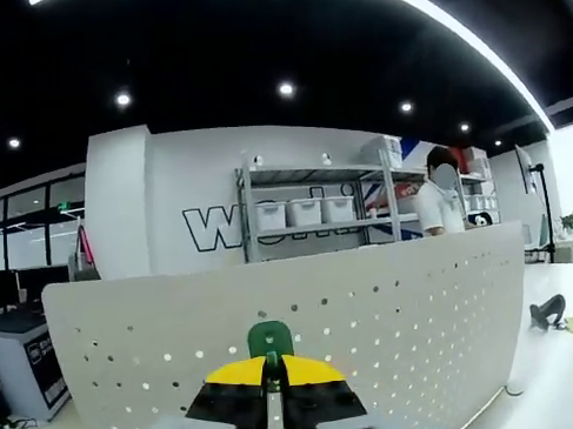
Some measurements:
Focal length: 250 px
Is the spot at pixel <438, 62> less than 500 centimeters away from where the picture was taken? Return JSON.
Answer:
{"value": true}
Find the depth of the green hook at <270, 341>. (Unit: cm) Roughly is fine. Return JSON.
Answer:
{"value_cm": 12}
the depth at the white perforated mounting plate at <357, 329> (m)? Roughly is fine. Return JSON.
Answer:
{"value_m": 0.20}
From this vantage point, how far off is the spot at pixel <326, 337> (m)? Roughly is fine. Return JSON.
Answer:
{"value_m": 0.19}
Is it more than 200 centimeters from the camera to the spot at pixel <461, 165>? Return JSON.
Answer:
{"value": true}
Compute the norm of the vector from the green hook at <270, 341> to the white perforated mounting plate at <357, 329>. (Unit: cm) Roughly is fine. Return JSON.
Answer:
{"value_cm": 11}
